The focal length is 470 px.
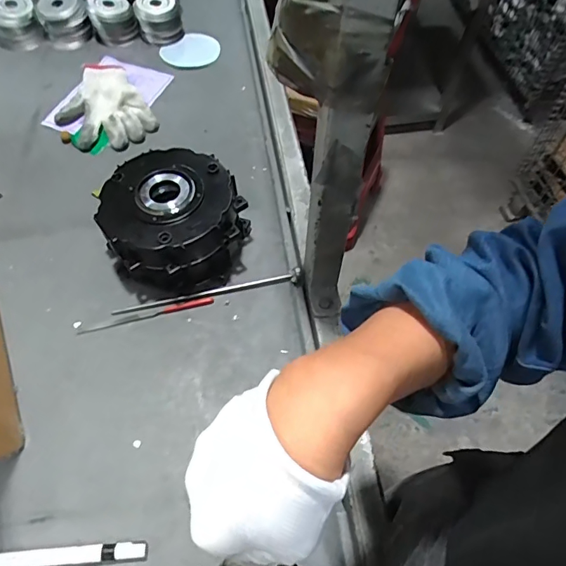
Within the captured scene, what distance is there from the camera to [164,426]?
0.53m

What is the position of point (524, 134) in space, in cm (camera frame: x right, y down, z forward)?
(105.5, -64.7, 203.2)

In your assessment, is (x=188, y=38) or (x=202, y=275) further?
(x=188, y=38)

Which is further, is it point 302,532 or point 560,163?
point 560,163

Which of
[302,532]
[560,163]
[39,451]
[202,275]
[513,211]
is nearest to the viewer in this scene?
[302,532]

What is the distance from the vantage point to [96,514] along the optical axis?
0.49 metres

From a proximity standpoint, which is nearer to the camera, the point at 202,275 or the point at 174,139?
the point at 202,275

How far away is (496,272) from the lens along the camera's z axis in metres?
0.27

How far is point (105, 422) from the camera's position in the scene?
0.54m

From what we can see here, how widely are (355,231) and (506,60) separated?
1232 mm

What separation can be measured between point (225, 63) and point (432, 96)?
125.9 centimetres

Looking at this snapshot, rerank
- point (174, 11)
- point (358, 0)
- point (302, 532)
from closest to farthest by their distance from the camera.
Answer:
point (302, 532), point (358, 0), point (174, 11)

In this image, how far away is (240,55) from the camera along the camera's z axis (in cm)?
87.3

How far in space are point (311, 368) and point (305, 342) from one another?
14.15 inches

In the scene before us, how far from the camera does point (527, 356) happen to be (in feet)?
0.91

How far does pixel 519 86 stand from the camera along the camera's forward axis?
6.720ft

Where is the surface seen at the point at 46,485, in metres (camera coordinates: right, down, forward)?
(-0.254, 0.218, 0.500)

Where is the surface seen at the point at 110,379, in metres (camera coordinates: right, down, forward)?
(-0.208, 0.116, 0.559)

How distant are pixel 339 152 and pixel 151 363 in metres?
0.34

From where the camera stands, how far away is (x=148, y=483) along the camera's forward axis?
1.646 feet

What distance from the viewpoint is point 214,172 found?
0.61 metres

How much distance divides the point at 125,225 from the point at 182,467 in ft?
0.95

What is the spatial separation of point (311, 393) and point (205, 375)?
0.36 metres
